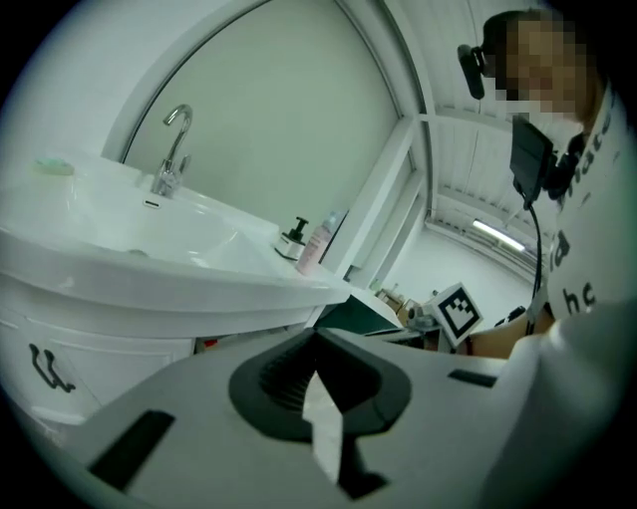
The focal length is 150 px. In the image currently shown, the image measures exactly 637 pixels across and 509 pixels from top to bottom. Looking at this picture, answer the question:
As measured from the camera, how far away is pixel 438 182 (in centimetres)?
201.4

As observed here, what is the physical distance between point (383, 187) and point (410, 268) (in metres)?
2.808

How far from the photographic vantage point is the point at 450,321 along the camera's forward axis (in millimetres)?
143

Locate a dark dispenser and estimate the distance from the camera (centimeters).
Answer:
[290,240], 45.4 centimeters

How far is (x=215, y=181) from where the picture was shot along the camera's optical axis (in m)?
0.599

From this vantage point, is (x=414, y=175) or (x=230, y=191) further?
(x=414, y=175)

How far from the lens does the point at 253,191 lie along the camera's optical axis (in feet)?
2.475

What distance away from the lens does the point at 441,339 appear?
0.139 meters

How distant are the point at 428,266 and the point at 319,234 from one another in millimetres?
3838

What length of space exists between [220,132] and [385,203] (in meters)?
1.848

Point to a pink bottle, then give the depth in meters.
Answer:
(316,244), 0.394 meters

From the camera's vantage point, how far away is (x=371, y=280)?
2122mm

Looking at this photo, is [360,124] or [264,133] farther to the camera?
[360,124]

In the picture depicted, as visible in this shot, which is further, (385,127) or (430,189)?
(430,189)

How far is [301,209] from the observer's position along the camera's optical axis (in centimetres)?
103.8

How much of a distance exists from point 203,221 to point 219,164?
14.40 inches

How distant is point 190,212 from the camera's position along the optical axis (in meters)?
0.380

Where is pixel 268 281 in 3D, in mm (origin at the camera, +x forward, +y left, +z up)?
(206, 71, -38)

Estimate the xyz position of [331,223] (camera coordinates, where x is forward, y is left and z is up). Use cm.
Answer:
(40.1, -3.5, 8.4)

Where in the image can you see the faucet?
(173, 150)
